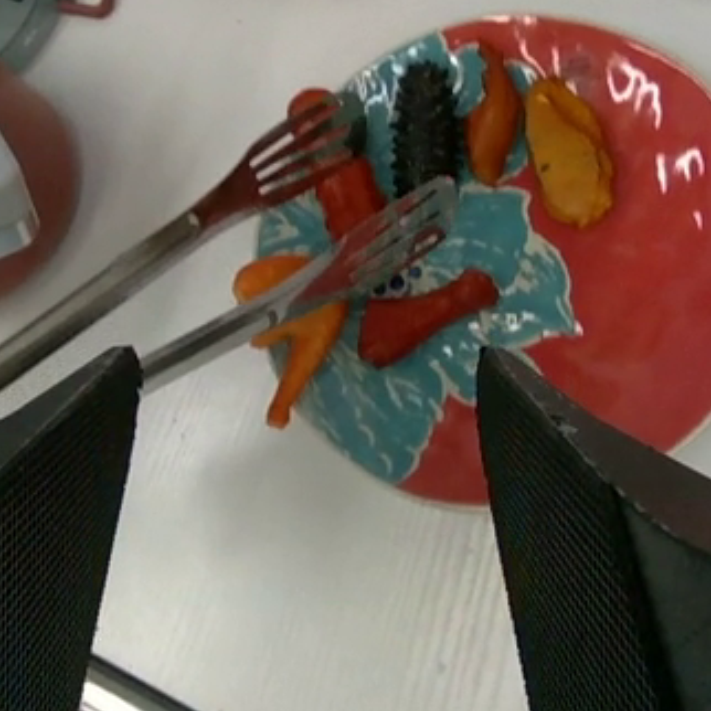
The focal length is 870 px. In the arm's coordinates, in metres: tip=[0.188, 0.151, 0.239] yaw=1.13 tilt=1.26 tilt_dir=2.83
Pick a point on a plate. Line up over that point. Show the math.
Plate: at (634, 310)
Going straight down, the gripper lands at: (509, 482)
Gap right in the image ~ 0.056 m
Gap up in the image ~ 0.063 m
Image right, in the arm's axes = (cos(yaw), sin(yaw)) = (cos(1.13), sin(1.13)) = (0.427, 0.904)
Image up, in the arm's axes = (-sin(yaw), cos(yaw)) = (-0.904, 0.427)
Move = gap right * image right + gap up * image up = 0.056 * (0.427, 0.904) + 0.063 * (-0.904, 0.427) = (-0.033, 0.078) m
Target = tip + move = (0.188, 0.151) + (-0.033, 0.078) = (0.155, 0.229) m
Distance to move = sqrt((-0.033)**2 + 0.078**2) = 0.085 m
Lined up before the move (within 0.02 m)? 0.085 >= 0.02, so no
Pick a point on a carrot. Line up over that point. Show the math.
Carrot: at (310, 334)
Going straight down, the gripper lands at: (509, 482)
Gap right in the image ~ -0.073 m
Gap up in the image ~ 0.059 m
Image right, in the arm's axes = (cos(yaw), sin(yaw)) = (cos(1.13), sin(1.13)) = (0.427, 0.904)
Image up, in the arm's axes = (-sin(yaw), cos(yaw)) = (-0.904, 0.427)
Move = gap right * image right + gap up * image up = -0.073 * (0.427, 0.904) + 0.059 * (-0.904, 0.427) = (-0.085, -0.041) m
Target = tip + move = (0.188, 0.151) + (-0.085, -0.041) = (0.103, 0.110) m
Distance to move = sqrt((-0.085)**2 + (-0.041)**2) = 0.094 m
Lined up before the move (within 0.02 m)? 0.094 >= 0.02, so no
